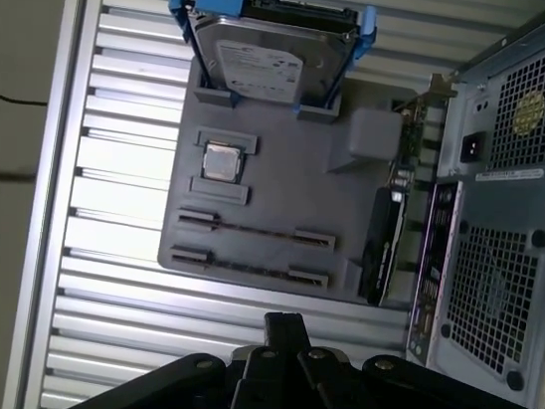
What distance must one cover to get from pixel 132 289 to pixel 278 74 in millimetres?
242

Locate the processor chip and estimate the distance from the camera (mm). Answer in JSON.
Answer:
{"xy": [223, 164], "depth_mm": 360}

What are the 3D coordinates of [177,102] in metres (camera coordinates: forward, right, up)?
(0.371, -0.091, 0.097)

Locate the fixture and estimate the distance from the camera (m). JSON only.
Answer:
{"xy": [336, 201], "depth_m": 0.370}

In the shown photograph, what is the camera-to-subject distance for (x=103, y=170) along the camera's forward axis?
0.37 m

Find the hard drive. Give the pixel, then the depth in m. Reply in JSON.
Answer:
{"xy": [272, 55], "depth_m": 0.258}

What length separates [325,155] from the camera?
36.9 cm

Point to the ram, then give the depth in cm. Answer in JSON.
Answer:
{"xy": [253, 229], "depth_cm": 36.8}

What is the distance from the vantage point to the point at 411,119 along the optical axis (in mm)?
307

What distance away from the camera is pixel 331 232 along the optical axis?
371 millimetres

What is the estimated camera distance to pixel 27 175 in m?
1.11

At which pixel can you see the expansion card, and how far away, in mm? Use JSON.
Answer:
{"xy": [380, 245], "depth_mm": 304}

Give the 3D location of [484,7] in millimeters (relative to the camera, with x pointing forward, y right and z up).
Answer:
(378, 201, 187)

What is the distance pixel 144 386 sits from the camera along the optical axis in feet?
0.30

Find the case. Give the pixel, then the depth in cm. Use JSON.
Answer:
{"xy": [503, 211], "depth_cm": 26.3}

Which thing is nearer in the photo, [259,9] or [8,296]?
[259,9]

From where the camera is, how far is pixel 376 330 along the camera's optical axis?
0.38 meters

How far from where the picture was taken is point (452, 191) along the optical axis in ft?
1.10

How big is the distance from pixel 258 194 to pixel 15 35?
118.5cm

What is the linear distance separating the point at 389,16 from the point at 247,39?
0.659 ft

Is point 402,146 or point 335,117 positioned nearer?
point 402,146

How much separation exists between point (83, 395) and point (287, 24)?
15.02 inches

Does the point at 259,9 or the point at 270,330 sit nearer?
the point at 270,330
